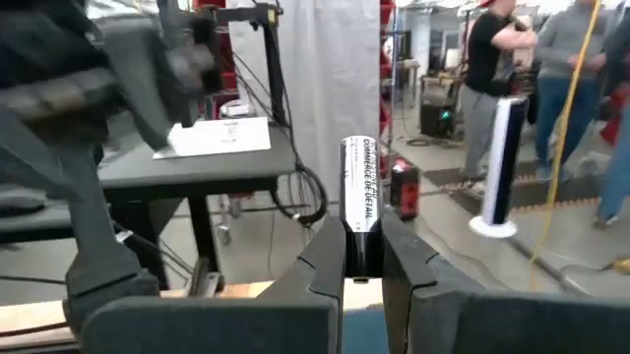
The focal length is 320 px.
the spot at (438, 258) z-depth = 0.07 m
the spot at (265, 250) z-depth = 2.11 m
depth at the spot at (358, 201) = 0.11 m
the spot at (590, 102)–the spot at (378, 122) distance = 1.95 m
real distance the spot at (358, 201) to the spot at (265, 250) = 2.09 m
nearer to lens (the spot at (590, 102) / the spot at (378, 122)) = the spot at (378, 122)
